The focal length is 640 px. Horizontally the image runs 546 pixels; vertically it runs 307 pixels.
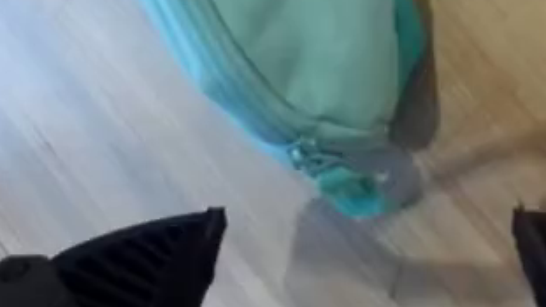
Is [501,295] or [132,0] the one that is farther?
[132,0]

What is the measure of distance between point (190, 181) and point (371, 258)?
90mm

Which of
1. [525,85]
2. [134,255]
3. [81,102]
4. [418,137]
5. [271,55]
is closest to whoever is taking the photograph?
[134,255]

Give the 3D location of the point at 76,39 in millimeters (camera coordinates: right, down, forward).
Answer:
(-89, -53, 315)

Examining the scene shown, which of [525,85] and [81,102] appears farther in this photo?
[81,102]

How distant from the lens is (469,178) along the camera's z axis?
9.37 inches

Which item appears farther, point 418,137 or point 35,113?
point 35,113

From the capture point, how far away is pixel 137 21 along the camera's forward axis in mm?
299

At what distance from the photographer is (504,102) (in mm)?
229

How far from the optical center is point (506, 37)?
22.7 centimetres

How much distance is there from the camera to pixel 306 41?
0.19 metres

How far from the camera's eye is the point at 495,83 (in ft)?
0.76

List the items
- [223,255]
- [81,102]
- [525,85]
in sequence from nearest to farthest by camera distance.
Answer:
[525,85] < [223,255] < [81,102]

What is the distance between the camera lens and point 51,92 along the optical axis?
1.065ft

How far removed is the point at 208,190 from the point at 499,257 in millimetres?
129

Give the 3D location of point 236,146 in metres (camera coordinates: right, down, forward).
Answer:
(-0.015, -0.003, 0.283)

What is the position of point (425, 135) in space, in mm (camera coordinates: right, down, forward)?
(59, -7, 244)

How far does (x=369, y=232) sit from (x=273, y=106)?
0.09 metres

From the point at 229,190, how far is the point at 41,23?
123mm

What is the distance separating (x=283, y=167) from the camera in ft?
0.90

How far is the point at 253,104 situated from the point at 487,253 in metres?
0.11

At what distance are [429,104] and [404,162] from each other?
0.082 ft

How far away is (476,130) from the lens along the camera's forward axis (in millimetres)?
235
